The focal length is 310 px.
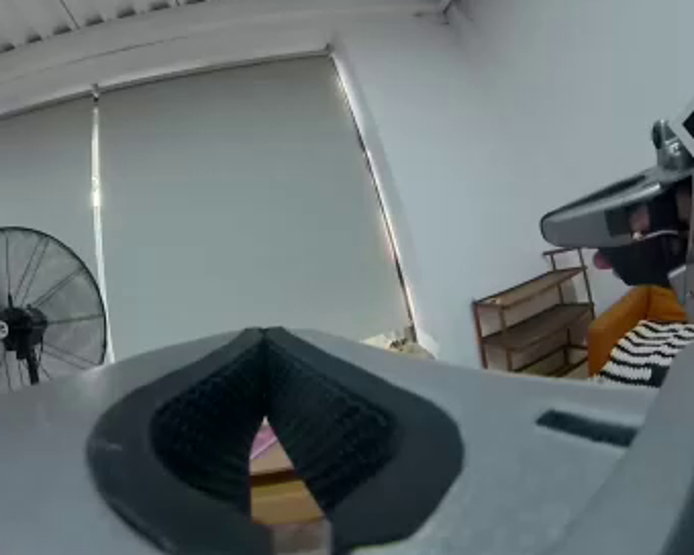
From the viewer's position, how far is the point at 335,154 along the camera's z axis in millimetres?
1935

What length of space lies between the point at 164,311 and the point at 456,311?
66.64 inches

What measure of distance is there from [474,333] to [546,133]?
4.515ft

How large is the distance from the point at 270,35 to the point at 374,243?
1594mm

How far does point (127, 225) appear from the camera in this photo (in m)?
1.53

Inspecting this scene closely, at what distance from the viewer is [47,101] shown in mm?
1255

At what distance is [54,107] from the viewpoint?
1295 millimetres

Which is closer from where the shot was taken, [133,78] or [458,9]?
[133,78]

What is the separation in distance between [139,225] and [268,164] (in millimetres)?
892

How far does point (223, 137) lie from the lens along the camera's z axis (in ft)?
5.58

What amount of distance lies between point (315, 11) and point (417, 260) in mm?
1785

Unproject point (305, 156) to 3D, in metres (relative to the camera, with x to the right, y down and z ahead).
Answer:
(-0.246, -0.765, 1.869)

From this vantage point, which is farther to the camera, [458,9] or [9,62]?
[458,9]

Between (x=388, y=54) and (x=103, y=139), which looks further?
(x=388, y=54)

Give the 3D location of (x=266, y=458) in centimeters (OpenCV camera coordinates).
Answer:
(-26.9, 71.1, 117.6)

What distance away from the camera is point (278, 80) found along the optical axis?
1.81m

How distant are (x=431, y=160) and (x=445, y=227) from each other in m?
0.43

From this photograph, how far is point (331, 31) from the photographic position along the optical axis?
1.78 metres

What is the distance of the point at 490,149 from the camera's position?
6.876 ft

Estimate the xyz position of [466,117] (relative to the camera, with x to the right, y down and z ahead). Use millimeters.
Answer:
(910, -1072, 2044)

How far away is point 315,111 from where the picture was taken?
1.89 meters
